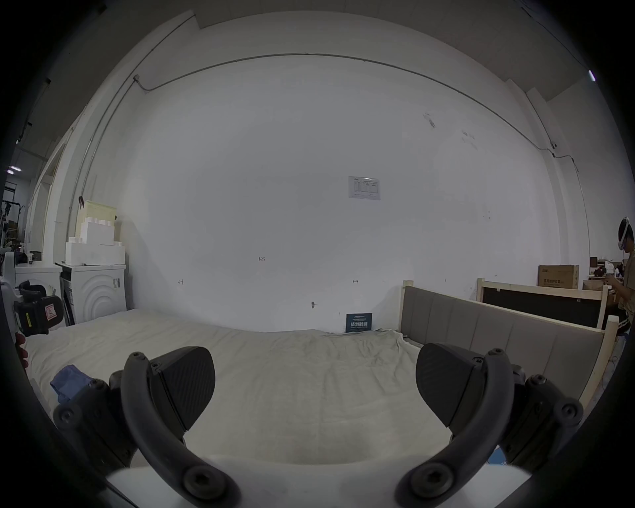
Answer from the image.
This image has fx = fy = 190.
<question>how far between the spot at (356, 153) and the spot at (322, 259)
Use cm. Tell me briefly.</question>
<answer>Straight-line distance, the spot at (356, 153) to the spot at (322, 259): 81.3 cm.</answer>
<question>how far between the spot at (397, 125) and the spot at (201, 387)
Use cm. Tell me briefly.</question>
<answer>Straight-line distance, the spot at (397, 125) to the spot at (201, 387): 180.7 cm.</answer>
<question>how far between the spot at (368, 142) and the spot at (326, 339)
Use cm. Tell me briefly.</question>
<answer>Straight-line distance, the spot at (368, 142) to the spot at (326, 339): 140.3 cm.</answer>
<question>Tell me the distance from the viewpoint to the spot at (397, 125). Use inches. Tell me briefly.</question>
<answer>The spot at (397, 125) has a depth from the camera of 49.4 in.</answer>
